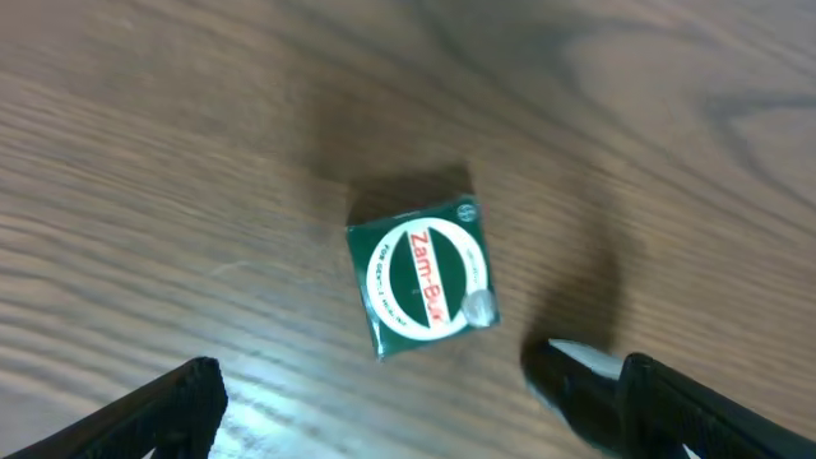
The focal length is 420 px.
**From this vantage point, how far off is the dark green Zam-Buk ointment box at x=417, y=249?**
around 19.0 cm

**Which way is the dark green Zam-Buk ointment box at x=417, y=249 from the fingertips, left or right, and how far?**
right 0.3 cm

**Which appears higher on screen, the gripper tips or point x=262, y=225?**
point x=262, y=225

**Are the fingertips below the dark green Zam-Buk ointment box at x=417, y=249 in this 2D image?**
yes

